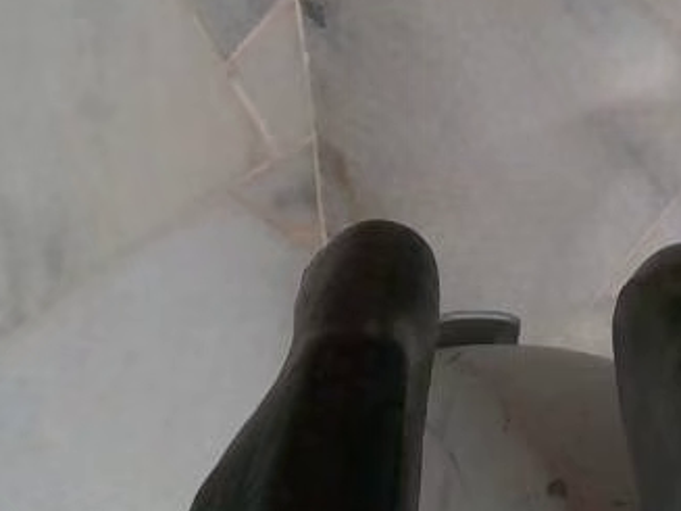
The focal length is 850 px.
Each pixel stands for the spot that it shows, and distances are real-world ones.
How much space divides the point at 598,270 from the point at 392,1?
25.9 cm

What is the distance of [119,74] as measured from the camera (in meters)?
0.647

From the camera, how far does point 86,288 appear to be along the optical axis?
0.645m

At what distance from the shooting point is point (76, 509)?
2.102 feet

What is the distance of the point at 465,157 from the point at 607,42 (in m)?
0.146

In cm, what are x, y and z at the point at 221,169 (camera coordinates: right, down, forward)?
(-8.5, -6.3, 64.2)

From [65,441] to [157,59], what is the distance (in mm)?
283

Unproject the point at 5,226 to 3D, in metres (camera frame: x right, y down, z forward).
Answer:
(-0.237, -0.021, 0.649)

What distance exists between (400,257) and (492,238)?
554mm

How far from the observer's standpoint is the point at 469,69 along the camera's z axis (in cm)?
64.1

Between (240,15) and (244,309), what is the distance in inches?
8.55

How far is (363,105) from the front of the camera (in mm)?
641

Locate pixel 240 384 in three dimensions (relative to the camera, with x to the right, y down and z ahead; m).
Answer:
(-0.071, 0.094, 0.638)

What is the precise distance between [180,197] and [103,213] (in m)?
0.056

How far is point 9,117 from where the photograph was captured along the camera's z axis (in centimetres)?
65.0

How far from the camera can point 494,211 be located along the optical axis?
0.638 m

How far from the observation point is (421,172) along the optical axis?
639 mm

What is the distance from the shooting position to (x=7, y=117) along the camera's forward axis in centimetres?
65.0
